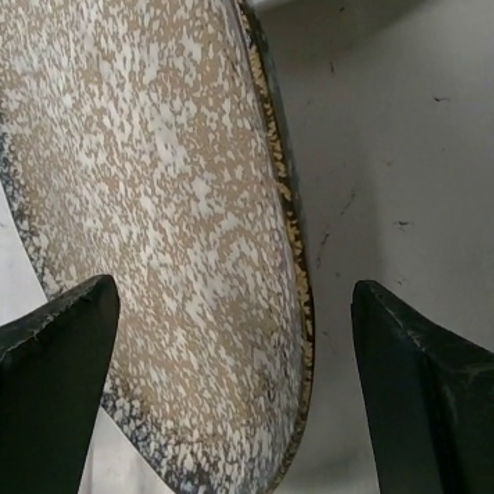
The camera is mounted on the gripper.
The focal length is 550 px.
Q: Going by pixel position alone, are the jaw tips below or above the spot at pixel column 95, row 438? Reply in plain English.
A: The jaw tips appear above the spot at pixel column 95, row 438 in the picture.
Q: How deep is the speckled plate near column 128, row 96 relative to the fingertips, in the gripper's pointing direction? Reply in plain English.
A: In the gripper's forward direction, the gap from the tips to the speckled plate near column 128, row 96 measures 2.4in.
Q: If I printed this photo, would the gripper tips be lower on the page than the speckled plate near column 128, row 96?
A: Yes.
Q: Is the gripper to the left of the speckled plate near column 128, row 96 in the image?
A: No.
